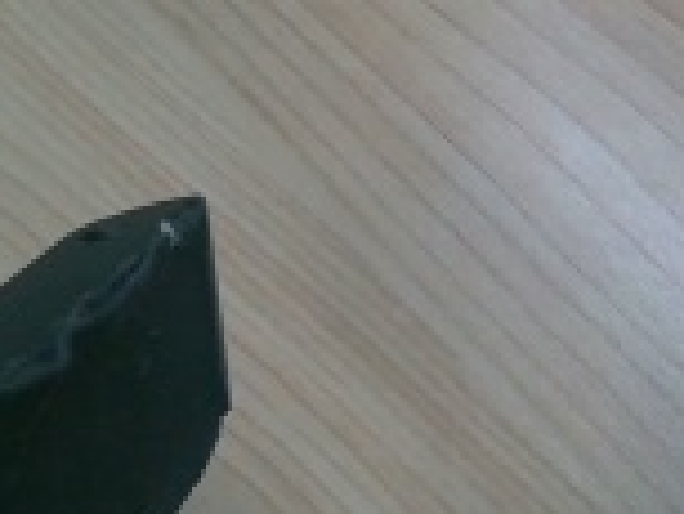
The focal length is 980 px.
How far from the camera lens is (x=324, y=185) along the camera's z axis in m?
0.176

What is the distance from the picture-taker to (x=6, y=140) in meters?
0.196

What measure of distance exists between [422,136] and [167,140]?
0.046m

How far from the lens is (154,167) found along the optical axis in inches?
7.31

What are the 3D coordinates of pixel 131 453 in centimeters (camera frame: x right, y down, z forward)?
(-1.5, 1.5, 8.1)

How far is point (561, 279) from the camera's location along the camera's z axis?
6.24 inches

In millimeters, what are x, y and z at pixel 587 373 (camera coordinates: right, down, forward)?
(39, 19, 152)

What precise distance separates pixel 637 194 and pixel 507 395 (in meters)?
0.040

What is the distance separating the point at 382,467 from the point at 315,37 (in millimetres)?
81

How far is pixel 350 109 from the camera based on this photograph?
18.0 centimetres

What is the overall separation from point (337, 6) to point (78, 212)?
5.9cm

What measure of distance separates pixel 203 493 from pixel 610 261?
73 mm

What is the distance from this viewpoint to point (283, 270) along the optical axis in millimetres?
172

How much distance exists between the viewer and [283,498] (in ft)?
0.521

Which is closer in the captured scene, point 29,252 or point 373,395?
point 373,395

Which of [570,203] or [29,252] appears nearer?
[570,203]

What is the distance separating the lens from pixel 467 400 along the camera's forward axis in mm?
156

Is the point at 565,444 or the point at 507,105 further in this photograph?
the point at 507,105

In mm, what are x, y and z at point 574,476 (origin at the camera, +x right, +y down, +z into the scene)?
(35, 34, 148)

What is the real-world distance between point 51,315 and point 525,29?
0.122m

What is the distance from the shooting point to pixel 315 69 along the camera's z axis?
18.5 centimetres
